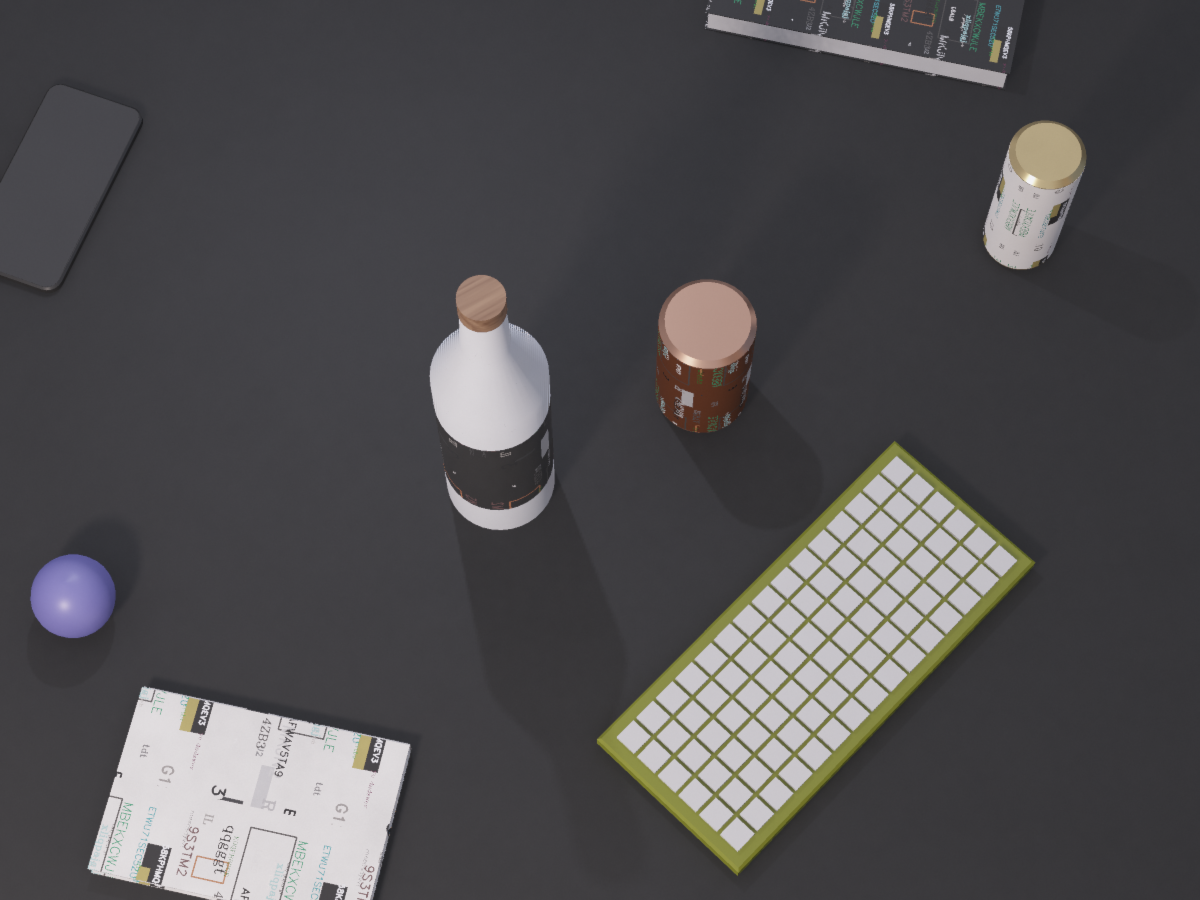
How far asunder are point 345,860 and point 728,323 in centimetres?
43.8

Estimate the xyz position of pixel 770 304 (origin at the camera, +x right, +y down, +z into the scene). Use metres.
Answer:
(0.124, -0.106, 1.807)

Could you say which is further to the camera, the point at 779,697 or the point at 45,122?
the point at 45,122

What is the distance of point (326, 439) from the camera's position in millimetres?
1769

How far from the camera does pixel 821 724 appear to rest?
66.01 inches

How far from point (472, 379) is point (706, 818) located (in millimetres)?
342

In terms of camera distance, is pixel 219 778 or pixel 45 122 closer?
pixel 219 778

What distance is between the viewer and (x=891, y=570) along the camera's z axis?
1.71m

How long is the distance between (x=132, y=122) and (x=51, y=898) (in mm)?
579

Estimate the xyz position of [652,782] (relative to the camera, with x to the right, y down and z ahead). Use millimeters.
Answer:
(35, 222, 1662)

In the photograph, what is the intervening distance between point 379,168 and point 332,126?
0.05 m

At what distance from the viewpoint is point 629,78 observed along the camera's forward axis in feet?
6.16

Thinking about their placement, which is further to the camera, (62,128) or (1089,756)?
(62,128)

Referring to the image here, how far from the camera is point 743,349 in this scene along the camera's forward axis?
5.455 ft

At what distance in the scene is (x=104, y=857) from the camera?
1.65m

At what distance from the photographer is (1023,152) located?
1.70m

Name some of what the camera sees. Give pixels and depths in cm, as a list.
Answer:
- book (248,804): 165.8 cm
- bottle (493,412): 156.0 cm

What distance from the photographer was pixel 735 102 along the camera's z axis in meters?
1.87
